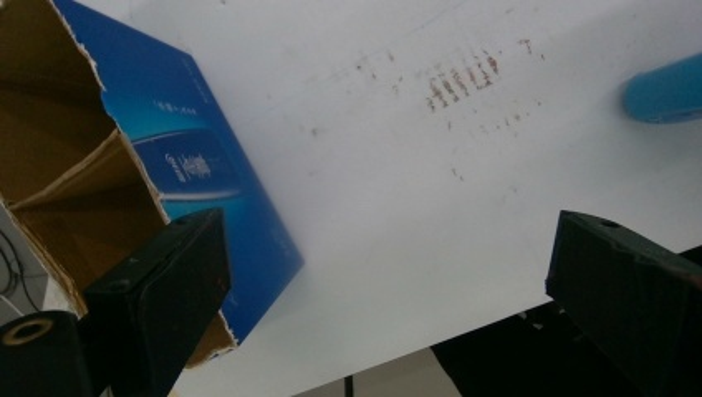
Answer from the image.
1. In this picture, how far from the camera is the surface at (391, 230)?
37.2 centimeters
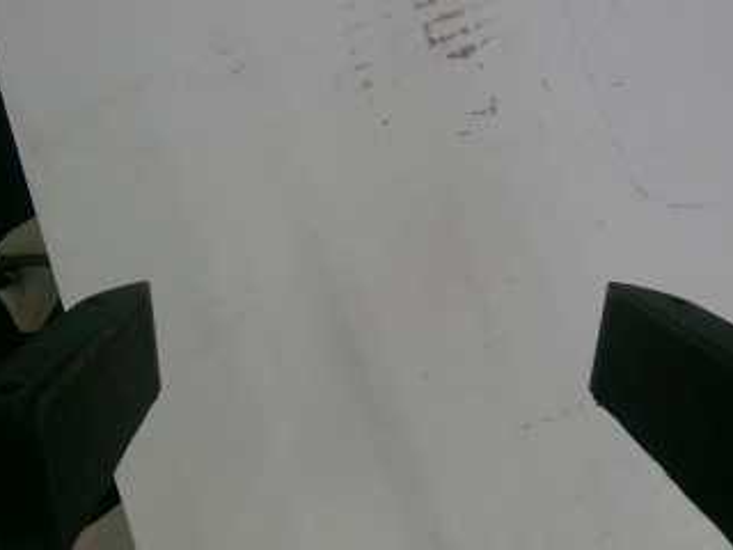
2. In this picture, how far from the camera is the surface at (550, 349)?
26.6 centimeters
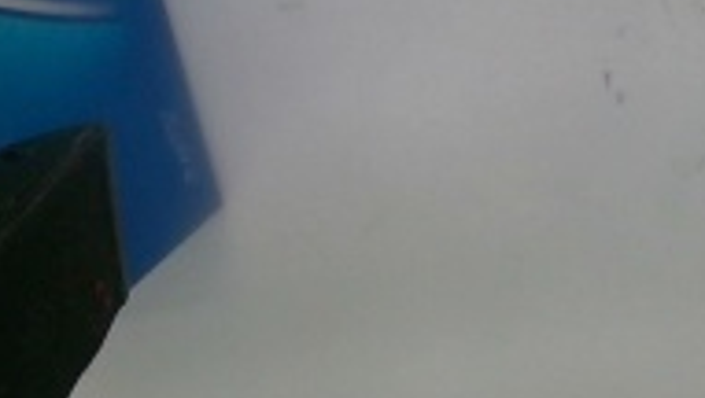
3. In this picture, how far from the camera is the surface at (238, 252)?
38.4 centimeters
